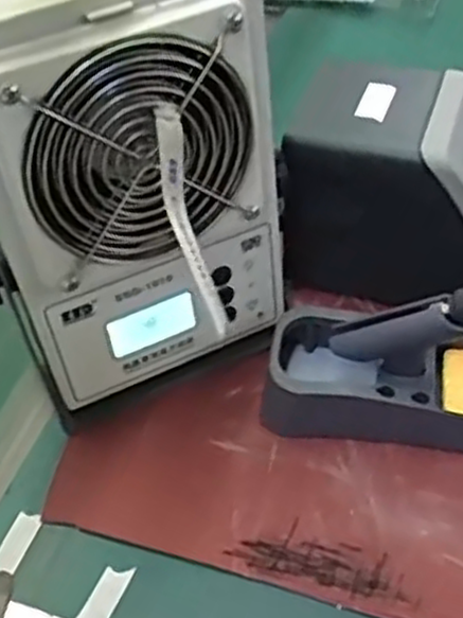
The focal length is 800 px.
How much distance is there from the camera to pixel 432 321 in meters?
0.436

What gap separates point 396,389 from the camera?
0.456 meters

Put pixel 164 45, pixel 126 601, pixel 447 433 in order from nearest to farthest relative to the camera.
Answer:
pixel 164 45
pixel 126 601
pixel 447 433

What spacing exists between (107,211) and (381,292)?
0.731ft

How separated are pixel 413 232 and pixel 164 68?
20.6 centimetres

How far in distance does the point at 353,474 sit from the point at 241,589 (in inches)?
3.75

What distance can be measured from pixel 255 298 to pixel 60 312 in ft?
0.401

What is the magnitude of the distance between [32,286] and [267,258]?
141 millimetres

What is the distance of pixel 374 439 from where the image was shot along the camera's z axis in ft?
1.560

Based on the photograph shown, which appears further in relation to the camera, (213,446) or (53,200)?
(213,446)

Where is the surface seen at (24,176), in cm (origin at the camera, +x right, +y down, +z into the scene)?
(-9.4, -6.0, 37.5)

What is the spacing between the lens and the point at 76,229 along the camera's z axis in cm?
40.0

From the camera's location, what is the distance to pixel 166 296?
0.461 metres

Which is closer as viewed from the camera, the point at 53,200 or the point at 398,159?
the point at 53,200

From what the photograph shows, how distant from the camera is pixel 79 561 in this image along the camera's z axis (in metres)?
0.438

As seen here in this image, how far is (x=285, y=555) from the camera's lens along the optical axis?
428mm

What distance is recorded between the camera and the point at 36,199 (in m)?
0.385

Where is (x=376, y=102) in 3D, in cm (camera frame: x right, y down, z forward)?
(9.2, -13.0, 51.7)

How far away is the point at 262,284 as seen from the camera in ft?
1.618

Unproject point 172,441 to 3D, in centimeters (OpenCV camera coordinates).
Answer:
(-3.6, 8.1, 48.9)

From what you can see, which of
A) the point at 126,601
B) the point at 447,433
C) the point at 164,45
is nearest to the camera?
the point at 164,45
